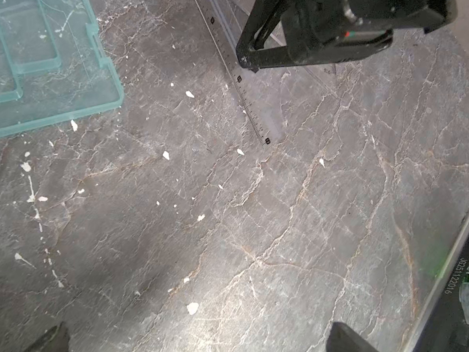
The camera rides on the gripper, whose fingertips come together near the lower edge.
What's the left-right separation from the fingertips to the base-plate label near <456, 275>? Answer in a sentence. Lining my fingers up with the base-plate label near <456, 275> takes a sideways move of 24.5 centimeters right.
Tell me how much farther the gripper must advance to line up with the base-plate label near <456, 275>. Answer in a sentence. Ignoring sideways offset, the base-plate label near <456, 275> is ahead of the fingertips along the gripper's pointing direction by 12.8 centimeters.
